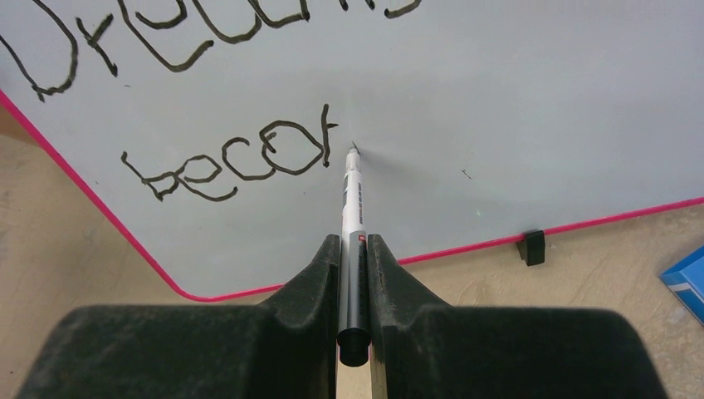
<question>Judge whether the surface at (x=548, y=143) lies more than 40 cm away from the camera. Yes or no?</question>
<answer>no</answer>
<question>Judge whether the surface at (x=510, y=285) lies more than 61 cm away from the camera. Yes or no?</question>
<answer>no</answer>
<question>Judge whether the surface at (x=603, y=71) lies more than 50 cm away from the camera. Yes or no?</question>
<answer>no</answer>
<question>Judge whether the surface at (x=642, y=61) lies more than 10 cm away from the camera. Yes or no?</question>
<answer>yes</answer>
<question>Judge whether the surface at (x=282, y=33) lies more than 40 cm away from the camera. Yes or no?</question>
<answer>no</answer>
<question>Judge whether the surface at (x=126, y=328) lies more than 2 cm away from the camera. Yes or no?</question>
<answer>yes</answer>
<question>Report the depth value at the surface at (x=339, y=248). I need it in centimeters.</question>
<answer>12.5 cm</answer>
